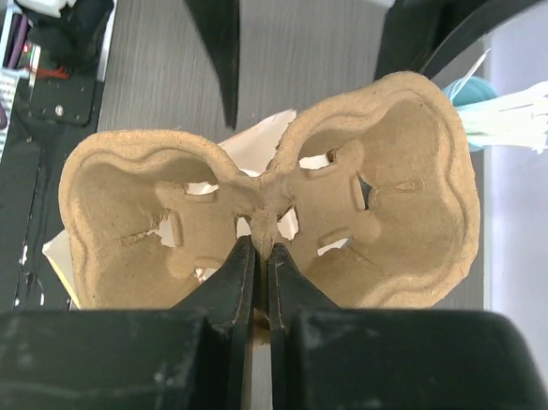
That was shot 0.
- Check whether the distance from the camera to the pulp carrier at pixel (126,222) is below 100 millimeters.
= No
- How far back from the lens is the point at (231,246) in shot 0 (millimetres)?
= 179
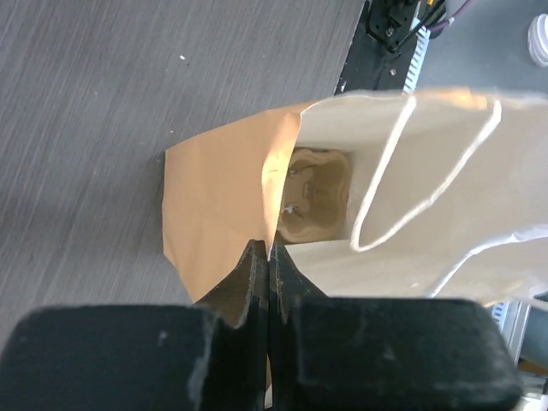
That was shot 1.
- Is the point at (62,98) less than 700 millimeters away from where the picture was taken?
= Yes
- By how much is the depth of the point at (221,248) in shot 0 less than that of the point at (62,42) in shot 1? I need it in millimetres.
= 127
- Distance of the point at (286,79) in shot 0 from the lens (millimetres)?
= 603
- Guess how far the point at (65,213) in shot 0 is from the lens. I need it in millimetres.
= 163
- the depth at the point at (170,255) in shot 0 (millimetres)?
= 195
